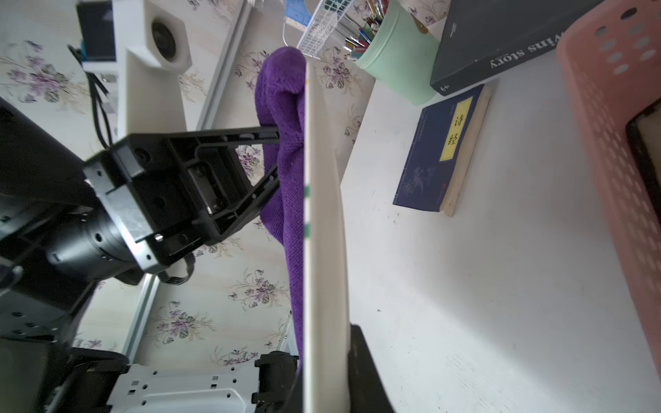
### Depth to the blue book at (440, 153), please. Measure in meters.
Its depth is about 0.379 meters.

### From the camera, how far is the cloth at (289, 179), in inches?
The depth is 5.4 inches.

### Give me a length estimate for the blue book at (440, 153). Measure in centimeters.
Somewhere around 18.7 centimeters.

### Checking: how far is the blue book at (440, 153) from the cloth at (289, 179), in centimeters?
I'd say 32.0 centimeters.

